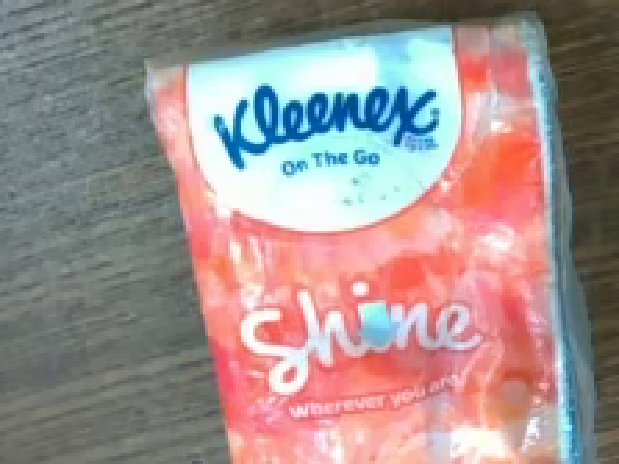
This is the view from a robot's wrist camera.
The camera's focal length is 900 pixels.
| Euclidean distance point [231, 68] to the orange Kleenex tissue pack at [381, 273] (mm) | 34 |
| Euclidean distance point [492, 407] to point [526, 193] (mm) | 32 |
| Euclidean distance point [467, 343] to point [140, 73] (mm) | 70 |
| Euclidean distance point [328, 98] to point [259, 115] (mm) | 9 |
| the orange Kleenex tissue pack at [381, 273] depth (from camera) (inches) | 4.9 |
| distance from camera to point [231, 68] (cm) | 12.3 |
